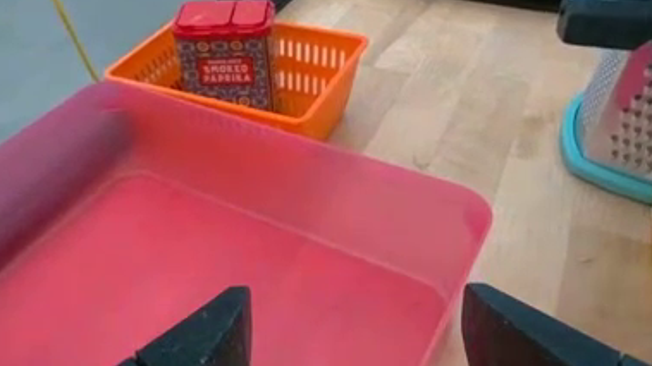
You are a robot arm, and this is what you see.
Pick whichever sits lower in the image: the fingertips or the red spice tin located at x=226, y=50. the fingertips
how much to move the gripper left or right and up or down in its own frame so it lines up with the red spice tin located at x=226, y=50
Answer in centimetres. left by 6.1 / up by 2.7
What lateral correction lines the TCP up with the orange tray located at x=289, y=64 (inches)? left by 0.8
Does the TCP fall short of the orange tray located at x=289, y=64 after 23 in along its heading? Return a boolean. false
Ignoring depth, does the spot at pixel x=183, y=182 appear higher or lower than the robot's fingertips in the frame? higher
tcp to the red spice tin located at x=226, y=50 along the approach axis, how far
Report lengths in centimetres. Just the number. 28.3
